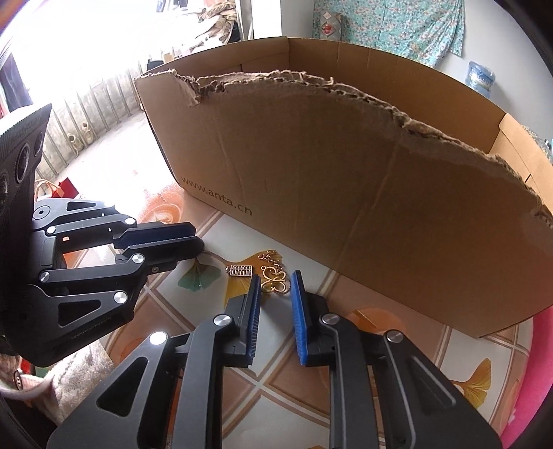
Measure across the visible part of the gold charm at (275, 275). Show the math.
Real size: about 1.7 cm
Endpoints: (275, 266), (275, 292)
Apparent size = 292 - 266 = 26 px
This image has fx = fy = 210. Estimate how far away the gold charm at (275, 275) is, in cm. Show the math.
Depth = focal length * real size / apparent size = 210 * 1.7 / 26 = 13.7 cm
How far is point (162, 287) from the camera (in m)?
0.134
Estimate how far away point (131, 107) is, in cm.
169.5
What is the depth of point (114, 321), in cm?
7.2
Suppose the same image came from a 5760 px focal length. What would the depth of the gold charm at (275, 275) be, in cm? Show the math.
Depth = focal length * real size / apparent size = 5760 * 1.7 / 26 = 376.6 cm
